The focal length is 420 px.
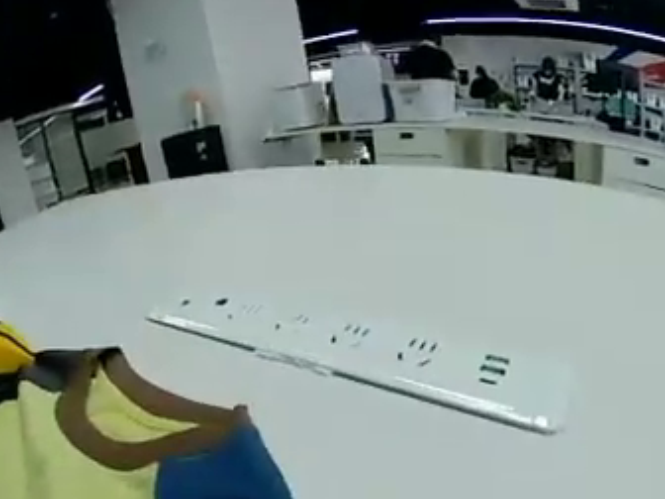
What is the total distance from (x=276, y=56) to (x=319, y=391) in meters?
3.01

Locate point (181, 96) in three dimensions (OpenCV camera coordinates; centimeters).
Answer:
(-97.6, -109.9, 260.9)

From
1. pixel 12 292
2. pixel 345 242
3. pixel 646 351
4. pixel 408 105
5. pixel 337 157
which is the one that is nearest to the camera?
pixel 646 351

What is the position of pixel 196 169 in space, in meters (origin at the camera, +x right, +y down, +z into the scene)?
(-0.817, -0.527, 2.489)

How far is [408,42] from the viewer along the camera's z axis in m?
5.71

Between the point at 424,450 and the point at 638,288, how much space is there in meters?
0.25

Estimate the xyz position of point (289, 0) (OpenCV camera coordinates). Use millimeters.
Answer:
(-260, -1992, 2876)

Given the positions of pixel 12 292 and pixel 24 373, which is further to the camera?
pixel 12 292

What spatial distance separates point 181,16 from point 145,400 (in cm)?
290.9

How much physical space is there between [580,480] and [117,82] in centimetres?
370.3

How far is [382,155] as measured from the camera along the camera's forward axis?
2.14 m

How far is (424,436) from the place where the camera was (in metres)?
0.17

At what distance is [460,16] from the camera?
533.2cm

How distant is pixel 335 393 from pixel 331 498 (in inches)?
2.59

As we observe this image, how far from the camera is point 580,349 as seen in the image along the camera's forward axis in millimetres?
214

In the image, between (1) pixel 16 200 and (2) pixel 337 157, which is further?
(1) pixel 16 200

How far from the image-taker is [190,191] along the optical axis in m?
0.90

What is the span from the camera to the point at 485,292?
29.0cm

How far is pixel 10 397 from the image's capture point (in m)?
0.21

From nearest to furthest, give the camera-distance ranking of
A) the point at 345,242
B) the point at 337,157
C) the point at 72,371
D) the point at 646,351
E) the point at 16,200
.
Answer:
the point at 646,351 < the point at 72,371 < the point at 345,242 < the point at 337,157 < the point at 16,200

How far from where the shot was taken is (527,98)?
457.9cm

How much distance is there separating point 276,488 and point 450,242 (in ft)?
1.01

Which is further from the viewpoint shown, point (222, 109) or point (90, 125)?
point (90, 125)
